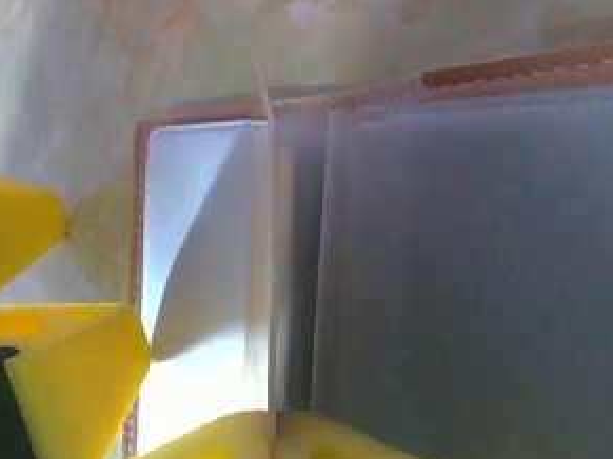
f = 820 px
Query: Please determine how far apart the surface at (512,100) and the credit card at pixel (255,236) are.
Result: Estimated: 2.5 inches.
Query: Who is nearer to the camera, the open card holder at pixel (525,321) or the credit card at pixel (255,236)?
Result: Looks like the open card holder.
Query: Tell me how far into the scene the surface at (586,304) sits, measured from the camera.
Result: About 3.6 inches from the camera.
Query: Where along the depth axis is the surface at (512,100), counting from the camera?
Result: It's roughly 4.0 inches from the lens.
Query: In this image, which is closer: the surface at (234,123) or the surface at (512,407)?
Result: Looks like the surface at (512,407).
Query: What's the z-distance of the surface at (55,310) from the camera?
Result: It's roughly 6.4 inches from the lens.
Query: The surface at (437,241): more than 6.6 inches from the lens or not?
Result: No
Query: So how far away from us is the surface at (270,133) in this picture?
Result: That's 5.7 inches.
